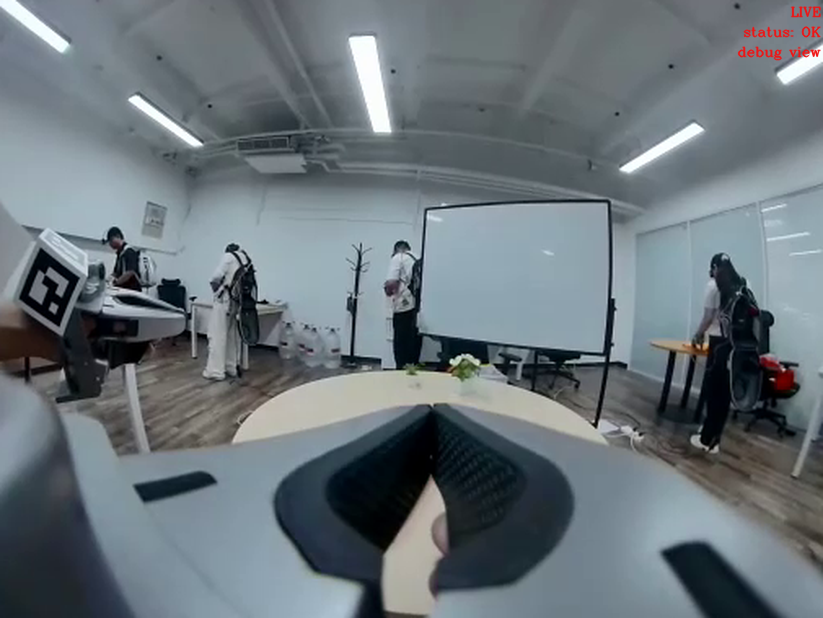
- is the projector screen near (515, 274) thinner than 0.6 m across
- No.
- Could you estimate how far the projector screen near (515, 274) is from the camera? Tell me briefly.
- Along the camera's viewing axis, the projector screen near (515, 274) is 1.42 m out.
